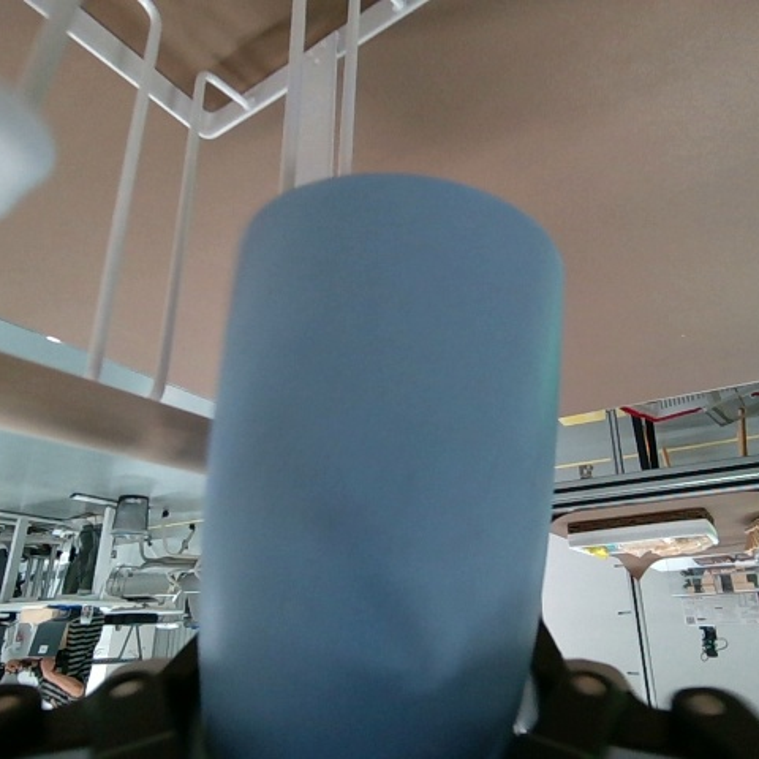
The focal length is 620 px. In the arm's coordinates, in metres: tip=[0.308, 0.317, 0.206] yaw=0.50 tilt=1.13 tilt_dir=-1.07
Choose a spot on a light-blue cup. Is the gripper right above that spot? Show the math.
Light-blue cup: pixel (386, 476)
Spot straight below the gripper: (381, 44)
Error right in the image ≈ 0.006 m
Error up in the image ≈ 0.086 m (measured in the arm's xy plane; from this camera angle, the point appears below the landing spot)
Image right, in the arm's axes = (cos(yaw), sin(yaw)) = (cos(0.50), sin(0.50)) = (0.878, 0.479)
Image up, in the arm's axes = (-sin(yaw), cos(yaw)) = (-0.479, 0.878)
Move = error right * image right + error up * image up = 0.006 * (0.878, 0.479) + 0.086 * (-0.479, 0.878) = (-0.036, 0.078) m
Target = tip + move = (0.308, 0.317) + (-0.036, 0.078) = (0.272, 0.395) m
Distance to move = sqrt((-0.036)^2 + 0.078^2) = 0.086 m
Lined up (within 0.02 m)? 0.086 >= 0.02, so no
